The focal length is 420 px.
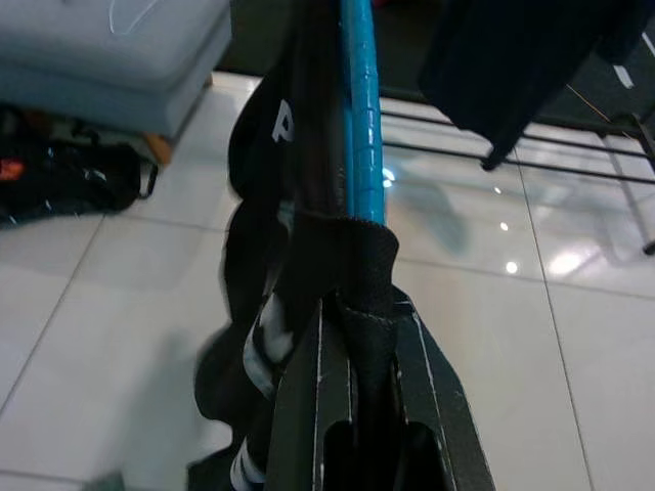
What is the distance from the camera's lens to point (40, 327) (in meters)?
0.808

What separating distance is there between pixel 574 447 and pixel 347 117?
974mm

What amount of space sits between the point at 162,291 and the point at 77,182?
0.301 meters

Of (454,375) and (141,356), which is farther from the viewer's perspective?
(141,356)

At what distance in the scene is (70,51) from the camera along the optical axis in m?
0.780

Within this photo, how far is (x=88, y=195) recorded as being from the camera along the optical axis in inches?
36.01

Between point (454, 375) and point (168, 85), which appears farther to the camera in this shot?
point (168, 85)

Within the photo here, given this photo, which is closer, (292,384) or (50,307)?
(292,384)

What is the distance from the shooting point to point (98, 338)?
2.673ft

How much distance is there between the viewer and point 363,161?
0.085m

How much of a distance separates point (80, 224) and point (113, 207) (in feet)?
0.271

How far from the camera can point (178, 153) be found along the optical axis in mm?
1110

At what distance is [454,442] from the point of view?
0.206ft

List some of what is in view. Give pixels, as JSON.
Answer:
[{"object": "blue hanger", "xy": [360, 123]}, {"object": "garment", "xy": [276, 234]}]

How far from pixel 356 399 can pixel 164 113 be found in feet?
2.971

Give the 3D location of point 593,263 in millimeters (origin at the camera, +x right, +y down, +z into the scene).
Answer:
(703, 57, 1095)

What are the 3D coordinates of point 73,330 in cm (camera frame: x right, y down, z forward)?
(-51.2, 17.7, 81.4)

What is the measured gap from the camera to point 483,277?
1.010 metres
